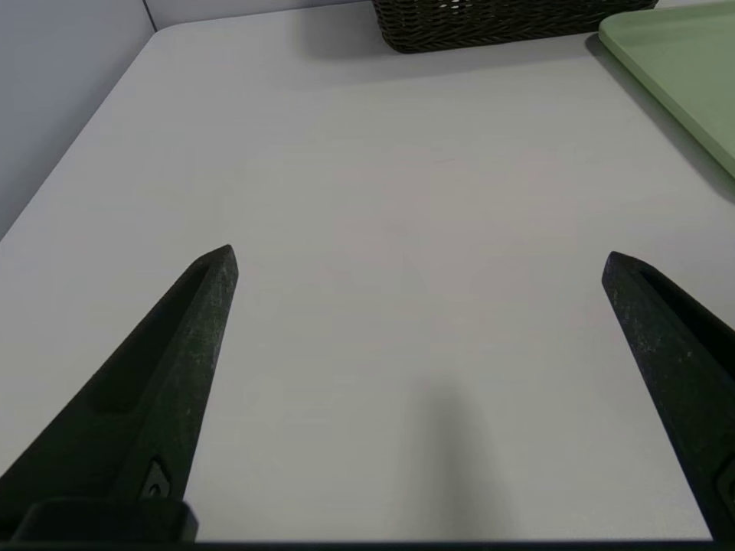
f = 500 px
Q1. how far point <696, 255> from point <34, 83>
Give it in centimetres. Return JSON.
A1. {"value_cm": 44.3}

Q2. Please report the distance between the lens and point <696, 255>. Give it in centimetres. Return JSON.
A2. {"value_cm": 22.7}

Q3. Of point <93, 395> and point <406, 268>, which one is farther from the camera? Return JSON.
A3. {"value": "point <406, 268>"}

Q4. Quick one: point <547, 448> or point <34, 83>, which is farther out from the camera? Return JSON.
A4. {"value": "point <34, 83>"}

